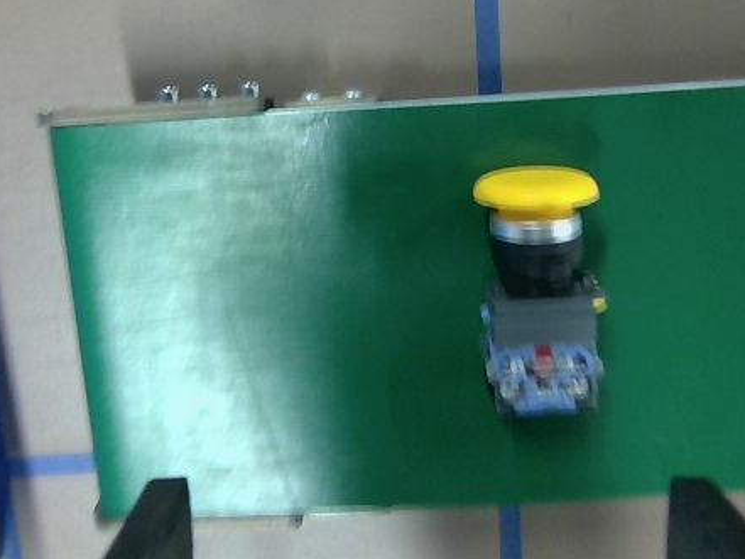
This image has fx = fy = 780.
For a straight-on approach to the yellow button seen at (543, 191), shift the end effector 4cm to the right and 5cm up.
In the gripper's forward direction, the gap from the tips to the yellow button seen at (543, 191) measures 11cm.
